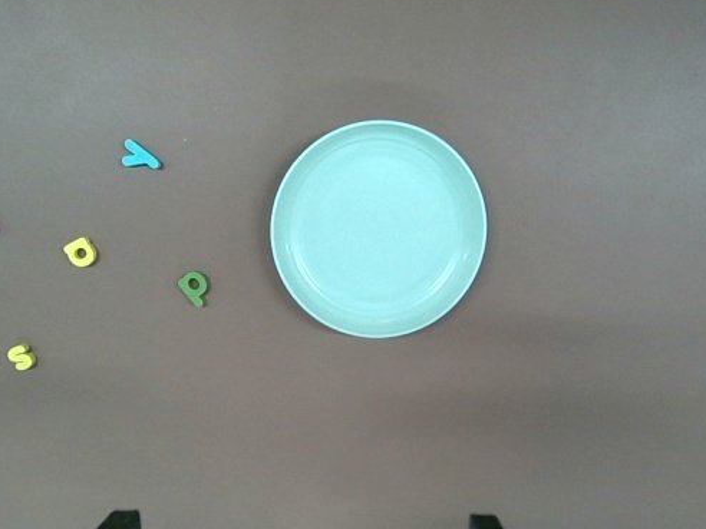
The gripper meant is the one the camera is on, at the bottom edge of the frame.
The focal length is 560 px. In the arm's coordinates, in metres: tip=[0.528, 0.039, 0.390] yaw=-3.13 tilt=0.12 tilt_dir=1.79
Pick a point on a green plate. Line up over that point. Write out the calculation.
Green plate: pixel (379, 230)
Going straight down, the gripper lands at: (321, 296)
Error right in the image ≈ 0.056 m
Error up in the image ≈ 0.061 m
Image right, in the arm's axes = (cos(yaw), sin(yaw)) = (cos(-3.13), sin(-3.13)) = (-1.000, -0.012)
Image up, in the arm's axes = (-sin(yaw), cos(yaw)) = (0.012, -1.000)
Move = error right × image right + error up × image up = 0.056 × (-1.000, -0.012) + 0.061 × (0.012, -1.000) = (-0.055, -0.062) m
New position = tip + move = (0.528, 0.039) + (-0.055, -0.062) = (0.473, -0.023) m
Length of the move = √((-0.055)² + (-0.062)²) = 0.083 m
Already lined up (within 0.02 m)? 0.083 ≥ 0.02, so no
